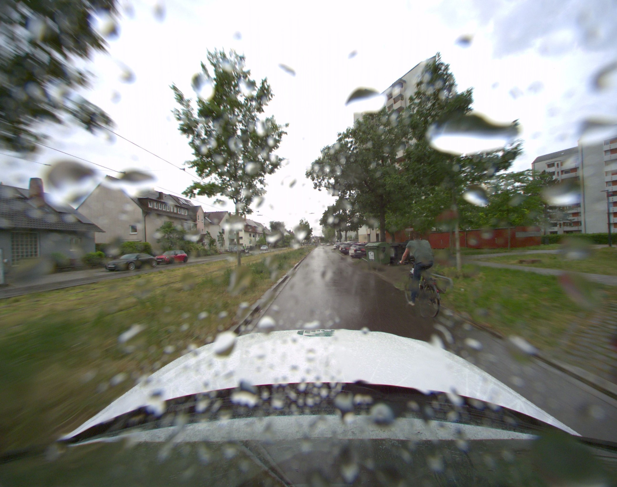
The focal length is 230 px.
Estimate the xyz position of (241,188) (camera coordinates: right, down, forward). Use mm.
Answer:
(-2396, -1759, 7695)

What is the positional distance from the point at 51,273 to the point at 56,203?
12453 mm

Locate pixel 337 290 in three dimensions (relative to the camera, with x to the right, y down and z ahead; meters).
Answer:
(0.79, 1.50, 7.31)

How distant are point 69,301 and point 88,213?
115 feet

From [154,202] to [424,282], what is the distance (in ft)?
136

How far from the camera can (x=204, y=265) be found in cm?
2079

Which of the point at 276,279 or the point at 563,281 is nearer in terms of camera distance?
the point at 563,281

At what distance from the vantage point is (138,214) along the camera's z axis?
32.1 metres

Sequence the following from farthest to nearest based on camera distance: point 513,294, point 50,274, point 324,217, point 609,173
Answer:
point 609,173, point 324,217, point 50,274, point 513,294

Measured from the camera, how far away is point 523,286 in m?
5.82

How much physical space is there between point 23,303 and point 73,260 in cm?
1670

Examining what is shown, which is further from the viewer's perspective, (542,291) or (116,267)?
(116,267)

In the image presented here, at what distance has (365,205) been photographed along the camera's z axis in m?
16.2

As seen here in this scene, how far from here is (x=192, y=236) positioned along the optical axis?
43190 mm

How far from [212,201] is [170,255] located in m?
21.4

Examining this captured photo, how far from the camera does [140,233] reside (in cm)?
3209

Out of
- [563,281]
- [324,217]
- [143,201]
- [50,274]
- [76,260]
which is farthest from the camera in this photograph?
[324,217]

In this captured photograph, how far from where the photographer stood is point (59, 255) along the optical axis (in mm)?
18483

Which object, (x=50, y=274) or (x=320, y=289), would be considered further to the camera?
(x=50, y=274)

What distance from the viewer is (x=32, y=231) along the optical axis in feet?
65.0

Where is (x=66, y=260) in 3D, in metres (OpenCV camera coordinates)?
(-20.06, 1.44, 18.77)

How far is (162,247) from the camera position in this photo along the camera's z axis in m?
36.1

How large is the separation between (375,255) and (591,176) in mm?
87667
